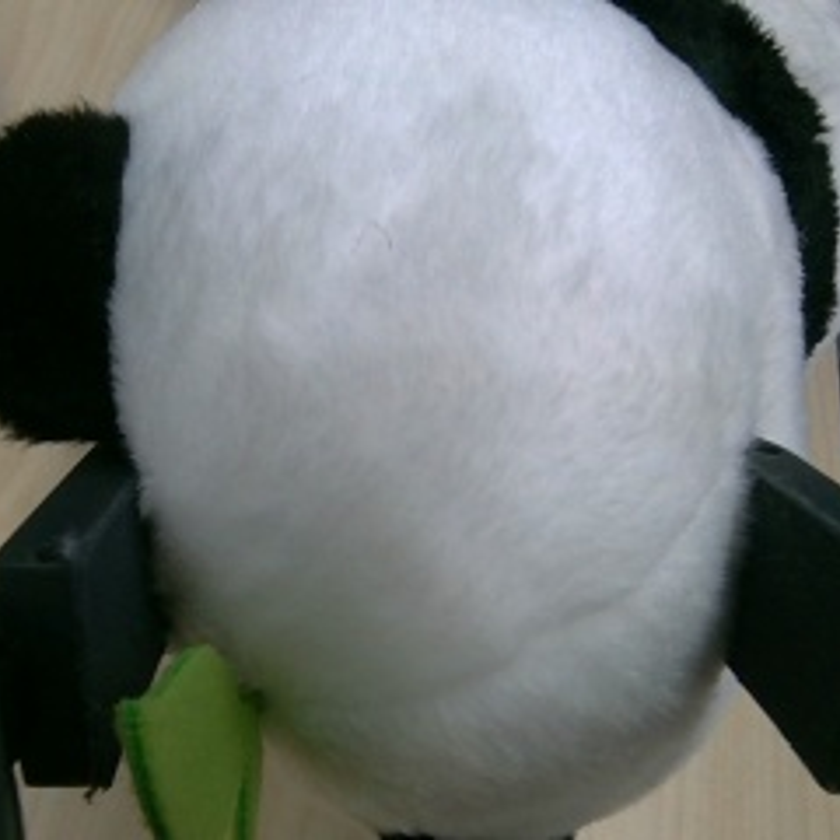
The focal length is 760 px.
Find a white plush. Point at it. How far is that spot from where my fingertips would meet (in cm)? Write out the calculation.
Where the fingertips would meet: pixel (433, 464), depth: about 11.2 cm
White plush: pixel (460, 306), depth: about 7.4 cm
Forward = object depth - fingertip depth = 7.4 - 11.2 = -3.8 cm
Right of the fingertips: about -0.1 cm
Down from the fingertips: about -1.8 cm
Total distance = sqrt(forward^2 + right^2 + down^2) = sqrt((-3.8)^2 + (-0.1)^2 + (-1.8)^2) = 4.2 cm
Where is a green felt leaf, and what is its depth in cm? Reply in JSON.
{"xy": [187, 726], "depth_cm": 7.1}
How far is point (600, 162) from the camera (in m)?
0.078
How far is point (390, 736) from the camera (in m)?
0.083
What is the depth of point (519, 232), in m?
0.075
